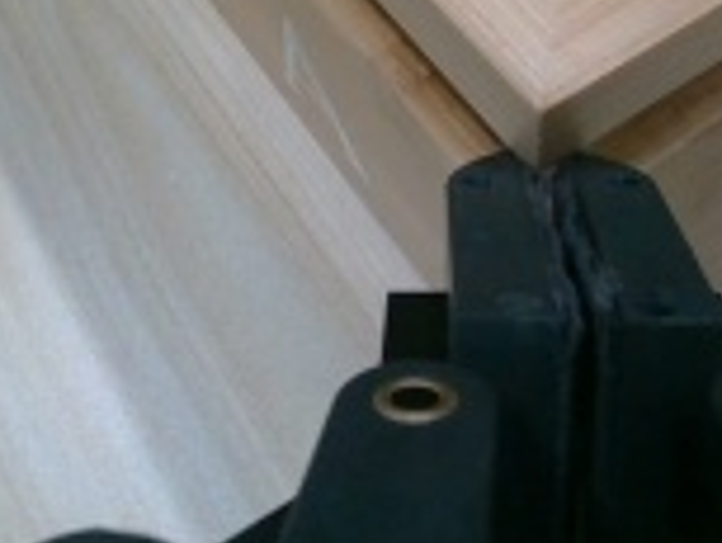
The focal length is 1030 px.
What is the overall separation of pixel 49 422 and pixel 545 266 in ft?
0.466

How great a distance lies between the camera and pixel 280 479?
0.188 m

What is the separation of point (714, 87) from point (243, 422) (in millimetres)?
117

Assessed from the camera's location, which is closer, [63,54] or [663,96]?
[663,96]

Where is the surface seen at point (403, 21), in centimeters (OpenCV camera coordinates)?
(0.5, -2.6, 10.5)

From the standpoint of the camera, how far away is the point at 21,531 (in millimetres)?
192

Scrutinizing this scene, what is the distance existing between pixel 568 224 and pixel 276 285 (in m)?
0.120

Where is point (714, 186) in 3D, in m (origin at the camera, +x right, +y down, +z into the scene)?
(0.046, -0.011, 0.128)

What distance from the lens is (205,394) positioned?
0.196m

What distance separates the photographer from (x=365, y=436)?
67mm

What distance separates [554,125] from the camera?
90 millimetres

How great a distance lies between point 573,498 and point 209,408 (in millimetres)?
122

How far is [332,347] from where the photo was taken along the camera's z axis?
196mm

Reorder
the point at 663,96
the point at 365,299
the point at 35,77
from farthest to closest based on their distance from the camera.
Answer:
1. the point at 35,77
2. the point at 365,299
3. the point at 663,96

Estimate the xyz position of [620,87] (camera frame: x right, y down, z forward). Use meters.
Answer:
(0.023, -0.017, 0.090)

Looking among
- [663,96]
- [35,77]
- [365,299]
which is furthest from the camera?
[35,77]

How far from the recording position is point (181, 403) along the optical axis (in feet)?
0.645

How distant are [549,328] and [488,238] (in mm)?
12

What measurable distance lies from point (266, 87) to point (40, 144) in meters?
0.050

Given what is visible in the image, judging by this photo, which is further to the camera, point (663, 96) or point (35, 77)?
point (35, 77)

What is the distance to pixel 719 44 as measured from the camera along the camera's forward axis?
92 mm

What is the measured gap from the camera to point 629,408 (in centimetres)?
7.6
